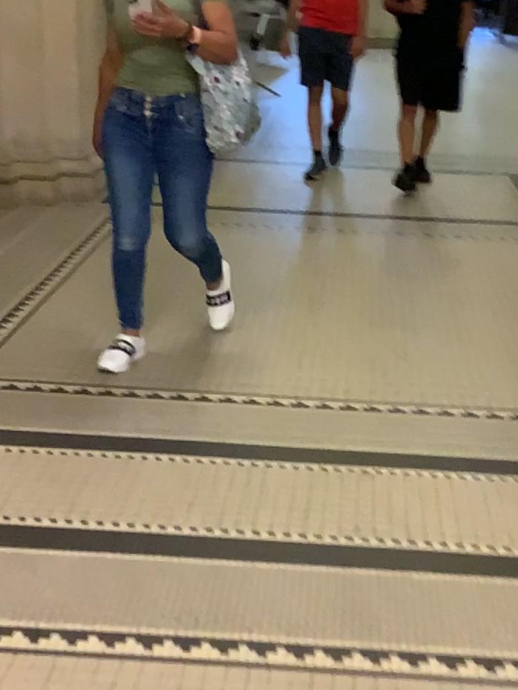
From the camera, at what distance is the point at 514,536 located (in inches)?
120

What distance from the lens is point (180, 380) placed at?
13.3ft

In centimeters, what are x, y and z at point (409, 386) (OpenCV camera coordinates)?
(52, 14, 408)

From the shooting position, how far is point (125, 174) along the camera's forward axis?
4.23 meters

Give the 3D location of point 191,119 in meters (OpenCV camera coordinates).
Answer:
(-0.23, -0.78, 4.06)

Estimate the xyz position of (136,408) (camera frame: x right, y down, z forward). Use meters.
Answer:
(-0.39, 0.20, 3.81)

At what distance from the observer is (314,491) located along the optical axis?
3.26 m

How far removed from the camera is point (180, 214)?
4.16m

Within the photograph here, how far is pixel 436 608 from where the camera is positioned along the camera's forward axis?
268cm

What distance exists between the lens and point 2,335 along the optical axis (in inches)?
174

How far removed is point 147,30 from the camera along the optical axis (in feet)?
13.1

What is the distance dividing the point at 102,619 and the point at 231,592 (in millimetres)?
307

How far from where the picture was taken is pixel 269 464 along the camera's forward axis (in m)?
3.43
